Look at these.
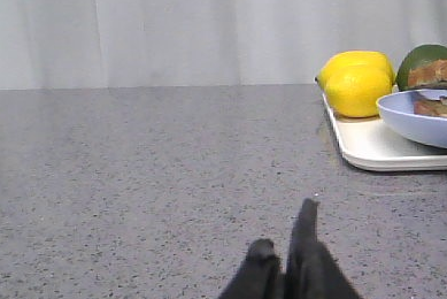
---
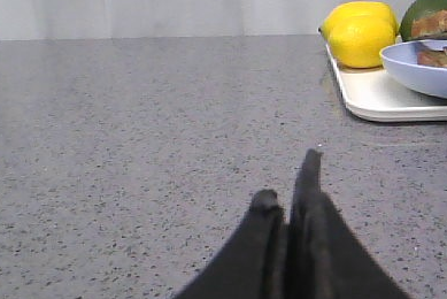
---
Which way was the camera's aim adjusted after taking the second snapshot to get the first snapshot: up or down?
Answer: up
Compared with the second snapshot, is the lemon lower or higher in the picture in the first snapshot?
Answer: lower
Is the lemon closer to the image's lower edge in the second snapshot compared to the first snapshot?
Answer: no
